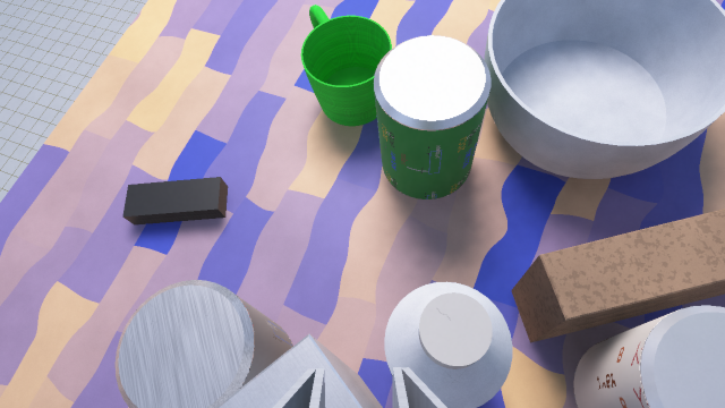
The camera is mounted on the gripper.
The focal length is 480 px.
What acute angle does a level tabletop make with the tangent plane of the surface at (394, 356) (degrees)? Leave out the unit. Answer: 58
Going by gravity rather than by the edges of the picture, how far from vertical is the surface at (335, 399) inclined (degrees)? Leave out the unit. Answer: 90
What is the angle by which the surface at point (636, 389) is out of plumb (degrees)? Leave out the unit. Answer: 0
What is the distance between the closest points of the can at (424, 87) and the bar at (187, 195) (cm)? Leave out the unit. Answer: 13.2
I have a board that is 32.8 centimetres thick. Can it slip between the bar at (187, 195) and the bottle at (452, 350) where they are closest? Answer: Nope.
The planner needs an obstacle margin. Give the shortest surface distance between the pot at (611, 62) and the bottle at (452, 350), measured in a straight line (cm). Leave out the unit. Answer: 13.0
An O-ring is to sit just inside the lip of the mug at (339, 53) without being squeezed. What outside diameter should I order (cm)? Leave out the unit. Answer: 7.0
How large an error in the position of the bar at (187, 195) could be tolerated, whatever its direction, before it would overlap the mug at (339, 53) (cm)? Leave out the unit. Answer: 10.4
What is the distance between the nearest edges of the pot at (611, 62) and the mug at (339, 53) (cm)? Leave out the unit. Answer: 7.1
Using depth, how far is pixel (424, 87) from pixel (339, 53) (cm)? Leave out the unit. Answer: 15.4
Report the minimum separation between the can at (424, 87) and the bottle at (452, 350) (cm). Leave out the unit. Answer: 9.3
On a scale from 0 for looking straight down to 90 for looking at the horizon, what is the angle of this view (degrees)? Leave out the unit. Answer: 25
